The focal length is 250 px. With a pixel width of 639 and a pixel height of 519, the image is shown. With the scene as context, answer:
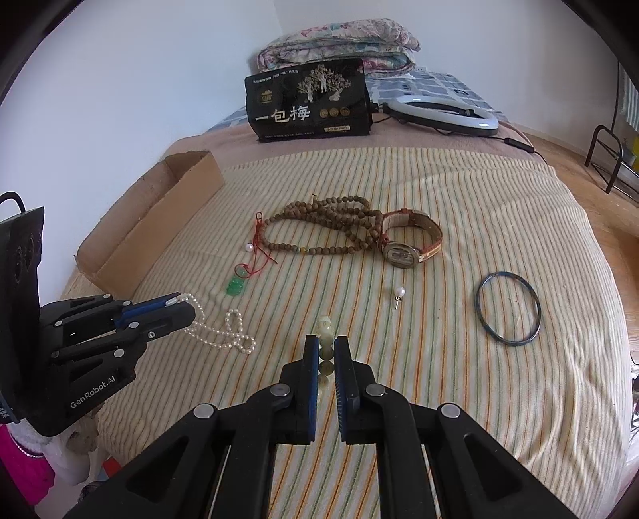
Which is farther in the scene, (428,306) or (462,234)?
(462,234)

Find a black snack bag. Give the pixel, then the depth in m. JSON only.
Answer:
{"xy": [309, 106], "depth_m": 0.369}

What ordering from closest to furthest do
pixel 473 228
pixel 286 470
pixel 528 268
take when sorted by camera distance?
pixel 286 470
pixel 528 268
pixel 473 228

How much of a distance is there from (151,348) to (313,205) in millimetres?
231

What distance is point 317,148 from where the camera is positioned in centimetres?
37.9

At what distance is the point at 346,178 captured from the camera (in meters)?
0.299

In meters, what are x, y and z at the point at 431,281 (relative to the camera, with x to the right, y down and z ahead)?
(0.093, 0.003, 0.194)

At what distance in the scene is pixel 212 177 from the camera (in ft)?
1.083

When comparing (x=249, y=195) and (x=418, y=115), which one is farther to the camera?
(x=418, y=115)

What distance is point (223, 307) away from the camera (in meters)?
0.218

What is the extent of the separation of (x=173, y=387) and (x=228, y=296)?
0.342 feet

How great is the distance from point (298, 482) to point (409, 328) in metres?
0.139

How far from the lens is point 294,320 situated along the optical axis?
19.8 centimetres

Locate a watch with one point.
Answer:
[407, 243]

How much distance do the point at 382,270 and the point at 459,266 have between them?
73 mm

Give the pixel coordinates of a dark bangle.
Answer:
(508,307)

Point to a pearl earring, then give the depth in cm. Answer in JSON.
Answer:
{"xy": [399, 295], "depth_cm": 19.0}

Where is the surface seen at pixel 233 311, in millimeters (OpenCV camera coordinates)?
(-80, 31, 213)

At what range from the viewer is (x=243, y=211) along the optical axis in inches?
11.74

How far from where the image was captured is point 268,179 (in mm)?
335

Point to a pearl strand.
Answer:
[226,334]

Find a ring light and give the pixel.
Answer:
(441,113)

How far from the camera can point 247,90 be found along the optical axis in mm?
368
